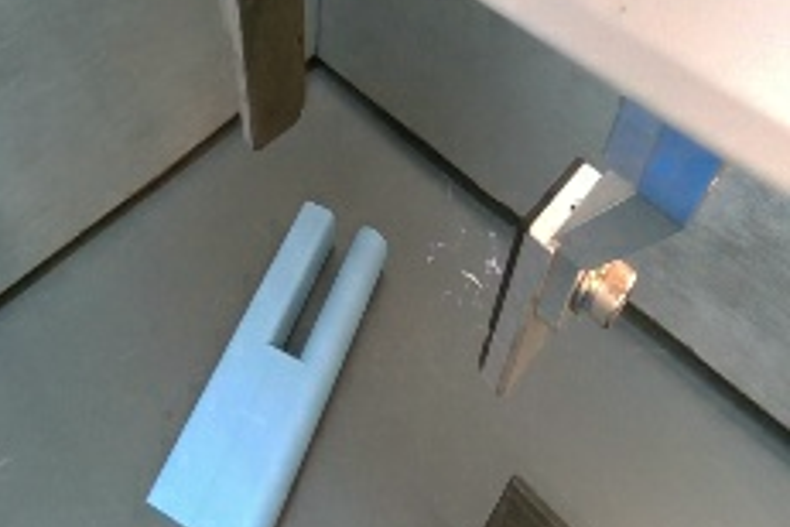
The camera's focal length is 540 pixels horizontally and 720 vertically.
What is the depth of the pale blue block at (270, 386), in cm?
24.8
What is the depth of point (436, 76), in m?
0.340
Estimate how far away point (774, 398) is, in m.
0.252
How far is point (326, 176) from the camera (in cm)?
34.3
